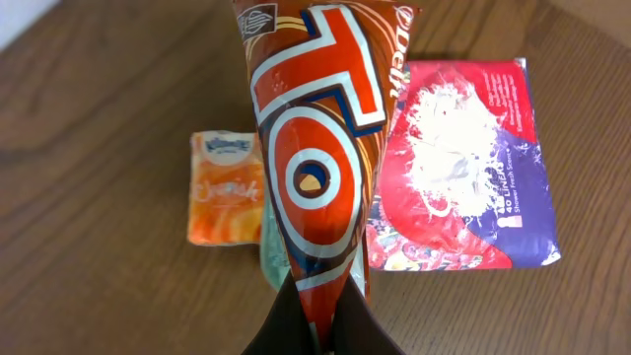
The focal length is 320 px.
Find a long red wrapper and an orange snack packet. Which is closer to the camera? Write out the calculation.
Long red wrapper: pixel (325, 45), depth: about 6.9 cm
Orange snack packet: pixel (227, 200), depth: about 20.0 cm
Comparison: 6.9 < 20.0
Closer: long red wrapper
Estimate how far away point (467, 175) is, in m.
0.184
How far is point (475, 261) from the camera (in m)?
0.179
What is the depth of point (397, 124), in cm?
19.0
